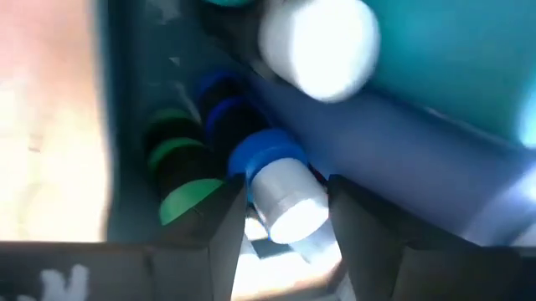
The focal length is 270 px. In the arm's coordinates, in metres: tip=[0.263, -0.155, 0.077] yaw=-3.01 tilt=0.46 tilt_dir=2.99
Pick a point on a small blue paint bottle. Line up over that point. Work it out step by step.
Small blue paint bottle: pixel (280, 188)
Spot straight below the gripper: (292, 198)
Error right in the picture ≈ -0.010 m
Error up in the picture ≈ 0.011 m
Picture right, in the arm's axes = (cos(yaw), sin(yaw)) = (cos(-3.01), sin(-3.01)) = (-0.991, -0.131)
Picture up, in the arm's axes = (-sin(yaw), cos(yaw)) = (0.131, -0.991)
Move = error right × picture right + error up × picture up = -0.010 × (-0.991, -0.131) + 0.011 × (0.131, -0.991) = (0.011, -0.010) m
Goal = tip + move = (0.263, -0.155) + (0.011, -0.010) = (0.274, -0.165) m
Distance to move = √(0.011² + (-0.010)²) = 0.015 m
Lined up to begin with (within 0.02 m)? 0.015 < 0.02, so yes
